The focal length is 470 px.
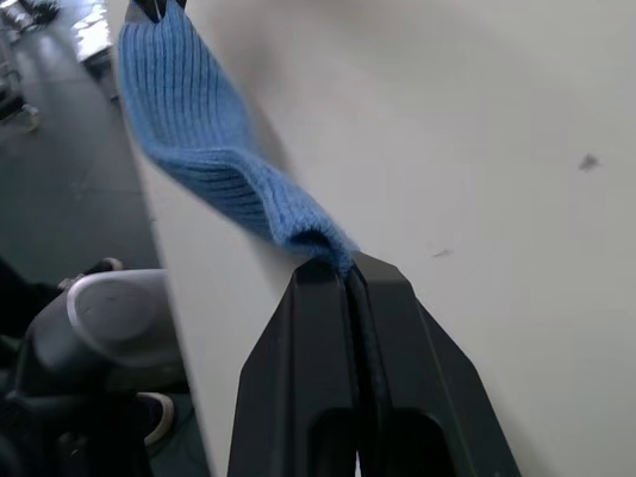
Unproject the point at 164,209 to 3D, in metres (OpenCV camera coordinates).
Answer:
(-0.069, -0.013, 0.208)

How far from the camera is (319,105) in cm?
21.2

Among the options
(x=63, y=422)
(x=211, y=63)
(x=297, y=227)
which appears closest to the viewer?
(x=297, y=227)

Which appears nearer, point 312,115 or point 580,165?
point 580,165

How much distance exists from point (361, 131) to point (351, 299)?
0.133 meters

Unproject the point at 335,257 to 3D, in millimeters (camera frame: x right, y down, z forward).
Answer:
(3, 3, 85)

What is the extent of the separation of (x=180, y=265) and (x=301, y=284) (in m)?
0.128

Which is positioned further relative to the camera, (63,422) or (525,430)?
(63,422)

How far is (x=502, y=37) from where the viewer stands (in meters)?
0.203

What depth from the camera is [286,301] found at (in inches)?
2.93

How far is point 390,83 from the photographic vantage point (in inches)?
8.15

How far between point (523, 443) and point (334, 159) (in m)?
0.119

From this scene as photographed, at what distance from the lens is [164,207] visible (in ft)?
0.685

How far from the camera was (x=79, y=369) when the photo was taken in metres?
0.323

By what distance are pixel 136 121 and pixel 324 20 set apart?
5.28 inches

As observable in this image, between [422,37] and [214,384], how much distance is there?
0.579 feet

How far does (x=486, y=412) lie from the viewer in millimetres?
62

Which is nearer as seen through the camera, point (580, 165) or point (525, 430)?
point (525, 430)

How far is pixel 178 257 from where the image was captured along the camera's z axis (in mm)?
194

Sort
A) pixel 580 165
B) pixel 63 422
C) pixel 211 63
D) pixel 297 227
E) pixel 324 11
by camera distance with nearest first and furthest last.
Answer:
1. pixel 297 227
2. pixel 580 165
3. pixel 211 63
4. pixel 324 11
5. pixel 63 422

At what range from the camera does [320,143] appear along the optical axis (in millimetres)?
200

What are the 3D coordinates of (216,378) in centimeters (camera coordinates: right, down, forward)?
(-3.6, 4.9, 16.4)
